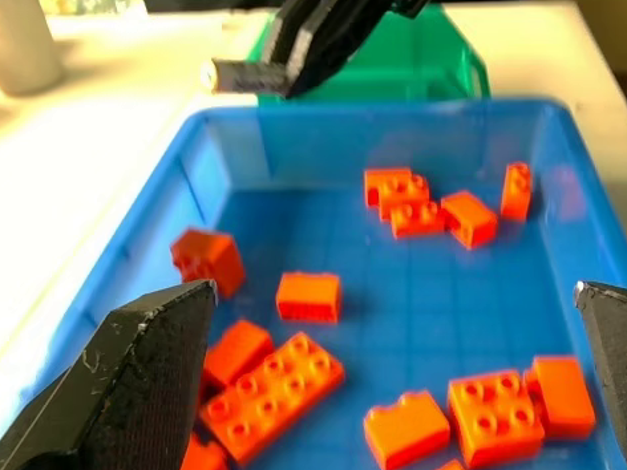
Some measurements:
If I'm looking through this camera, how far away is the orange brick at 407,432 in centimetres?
20.4
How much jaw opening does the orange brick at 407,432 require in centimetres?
3.1
